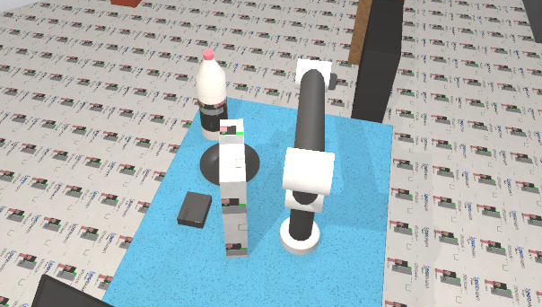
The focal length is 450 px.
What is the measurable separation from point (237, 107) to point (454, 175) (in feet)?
5.041

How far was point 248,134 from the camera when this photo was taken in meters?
1.457

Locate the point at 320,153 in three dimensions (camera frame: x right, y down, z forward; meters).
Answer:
(0.089, 0.001, 0.809)

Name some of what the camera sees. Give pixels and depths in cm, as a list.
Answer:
- bottle (211, 95): 129.2 cm
- box (195, 209): 122.0 cm

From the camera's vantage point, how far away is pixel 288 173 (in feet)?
2.602

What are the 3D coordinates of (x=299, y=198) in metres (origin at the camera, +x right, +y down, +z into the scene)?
(0.060, 0.098, 0.971)

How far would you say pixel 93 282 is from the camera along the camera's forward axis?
2.055 m

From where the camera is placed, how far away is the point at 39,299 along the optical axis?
890 millimetres

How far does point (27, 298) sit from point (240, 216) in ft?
4.944

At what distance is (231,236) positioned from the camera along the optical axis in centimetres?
108.2

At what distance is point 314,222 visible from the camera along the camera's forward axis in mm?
1201

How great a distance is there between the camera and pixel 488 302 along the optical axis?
6.781 ft

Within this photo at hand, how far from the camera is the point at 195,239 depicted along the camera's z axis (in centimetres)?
119.2
